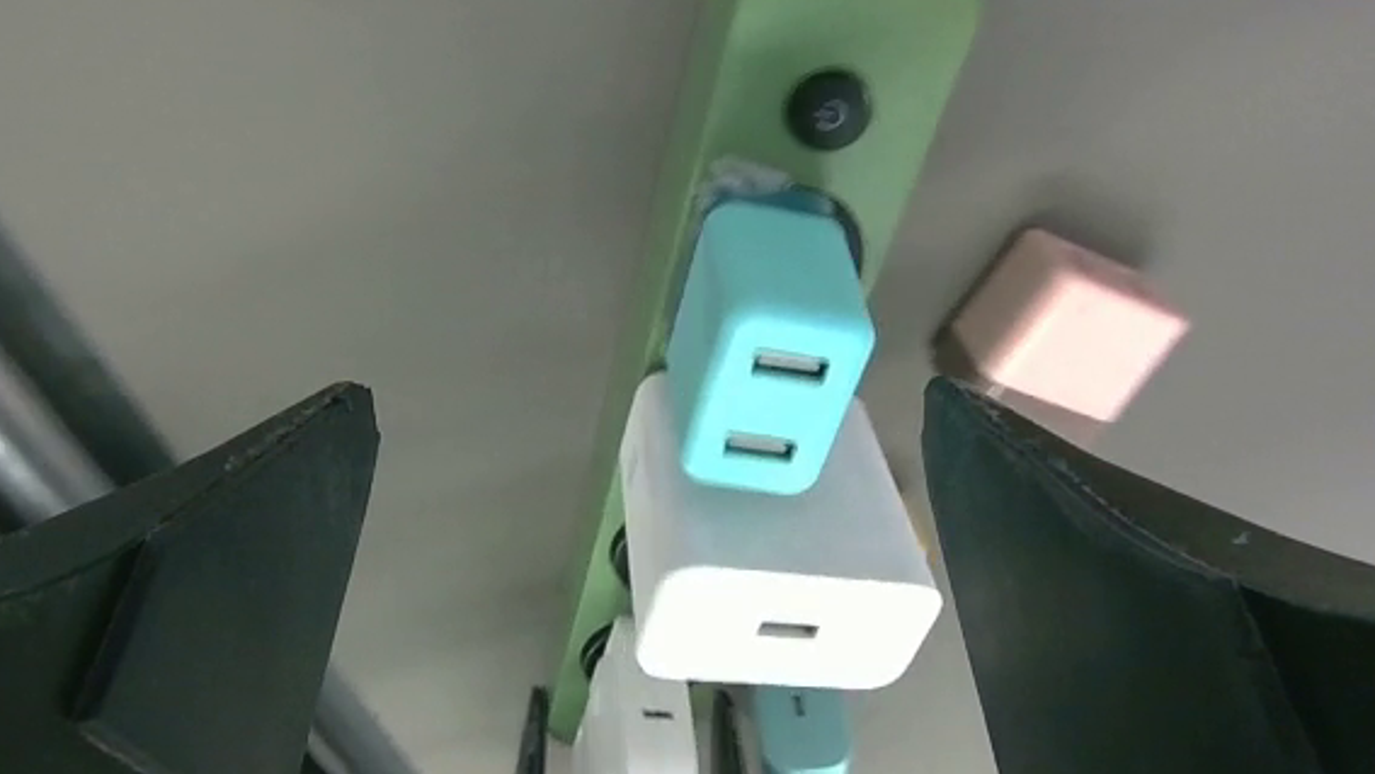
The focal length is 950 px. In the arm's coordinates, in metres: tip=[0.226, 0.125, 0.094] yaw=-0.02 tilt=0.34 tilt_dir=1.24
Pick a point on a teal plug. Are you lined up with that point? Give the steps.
Teal plug: at (767, 350)
Where the gripper would land: (609, 179)
Gap right in the image ≈ 0.021 m
Gap up in the image ≈ 0.003 m
Image right, in the arm's axes = (cos(yaw), sin(yaw)) = (cos(-0.02), sin(-0.02)) = (1.000, -0.020)
Image up, in the arm's axes = (-sin(yaw), cos(yaw)) = (0.020, 1.000)
Move = gap right * image right + gap up * image up = 0.021 * (1.000, -0.020) + 0.003 * (0.020, 1.000) = (0.021, 0.003) m
New position = tip + move = (0.226, 0.125) + (0.021, 0.003) = (0.247, 0.128) m
Length of the move = sqrt(0.021^2 + 0.003^2) = 0.021 m
Lined up (within 0.02 m)? 0.021 >= 0.02, so no
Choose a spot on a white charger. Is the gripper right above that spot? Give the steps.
White charger: at (784, 578)
Where the gripper would land: (609, 179)
Gap right in the image ≈ 0.024 m
Gap up in the image ≈ -0.038 m
Image right, in the arm's axes = (cos(yaw), sin(yaw)) = (cos(-0.02), sin(-0.02)) = (1.000, -0.020)
Image up, in the arm's axes = (-sin(yaw), cos(yaw)) = (0.020, 1.000)
Move = gap right * image right + gap up * image up = 0.024 * (1.000, -0.020) + (-0.038) * (0.020, 1.000) = (0.023, -0.038) m
New position = tip + move = (0.226, 0.125) + (0.023, -0.038) = (0.249, 0.087) m
Length of the move = sqrt(0.023^2 + (-0.038)^2) = 0.044 m
Lined up (within 0.02 m)? 0.044 >= 0.02, so no
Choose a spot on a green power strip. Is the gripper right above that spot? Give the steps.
Green power strip: at (823, 158)
Where the gripper would land: (609, 179)
Gap right in the image ≈ 0.040 m
Gap up in the image ≈ 0.018 m
Image right, in the arm's axes = (cos(yaw), sin(yaw)) = (cos(-0.02), sin(-0.02)) = (1.000, -0.020)
Image up, in the arm's axes = (-sin(yaw), cos(yaw)) = (0.020, 1.000)
Move = gap right * image right + gap up * image up = 0.040 * (1.000, -0.020) + 0.018 * (0.020, 1.000) = (0.040, 0.017) m
New position = tip + move = (0.226, 0.125) + (0.040, 0.017) = (0.266, 0.142) m
Length of the move = sqrt(0.040^2 + 0.017^2) = 0.043 m
Lined up (within 0.02 m)? 0.043 >= 0.02, so no
